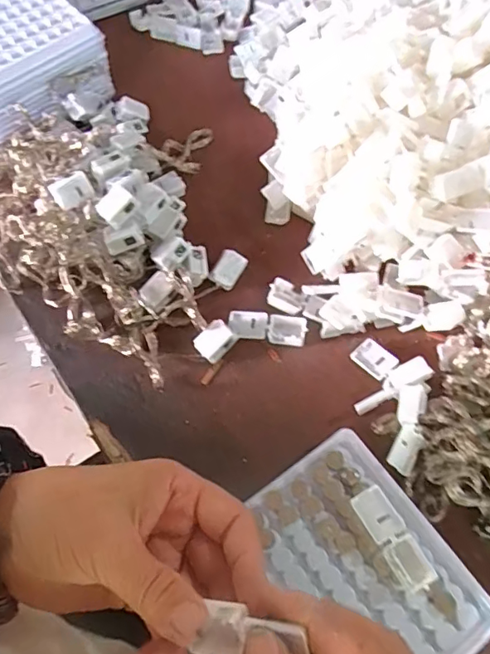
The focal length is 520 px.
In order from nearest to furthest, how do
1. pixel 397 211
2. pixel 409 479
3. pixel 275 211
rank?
pixel 409 479
pixel 397 211
pixel 275 211

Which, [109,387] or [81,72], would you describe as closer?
[109,387]

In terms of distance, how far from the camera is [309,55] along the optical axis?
0.46 m

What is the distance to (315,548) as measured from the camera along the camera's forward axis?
0.30 metres

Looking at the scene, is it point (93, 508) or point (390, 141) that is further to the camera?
point (390, 141)

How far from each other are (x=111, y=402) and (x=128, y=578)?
16.1 cm

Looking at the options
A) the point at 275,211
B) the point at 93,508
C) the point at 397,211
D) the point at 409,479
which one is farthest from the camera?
the point at 275,211

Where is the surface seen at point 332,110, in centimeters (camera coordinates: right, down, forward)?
(7.1, -17.3, 41.1)

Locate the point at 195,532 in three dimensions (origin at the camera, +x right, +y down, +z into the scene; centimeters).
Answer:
(-2.4, 10.1, 25.6)

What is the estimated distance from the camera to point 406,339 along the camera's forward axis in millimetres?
375

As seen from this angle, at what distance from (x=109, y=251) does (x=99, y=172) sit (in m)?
0.06

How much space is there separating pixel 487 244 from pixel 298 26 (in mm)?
284

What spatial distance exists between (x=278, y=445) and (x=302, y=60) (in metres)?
0.34

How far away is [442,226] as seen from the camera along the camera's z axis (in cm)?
35.4

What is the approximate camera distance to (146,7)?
1.754ft

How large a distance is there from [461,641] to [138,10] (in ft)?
1.97

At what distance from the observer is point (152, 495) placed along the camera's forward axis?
246 mm

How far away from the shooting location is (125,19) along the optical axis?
1.766ft

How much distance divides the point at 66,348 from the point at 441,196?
289 millimetres

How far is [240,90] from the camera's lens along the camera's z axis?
0.48m

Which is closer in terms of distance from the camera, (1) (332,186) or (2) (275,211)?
(1) (332,186)

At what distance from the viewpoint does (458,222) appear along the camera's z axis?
0.35 m

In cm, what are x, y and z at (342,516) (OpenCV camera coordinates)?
(5.7, 11.0, 30.1)
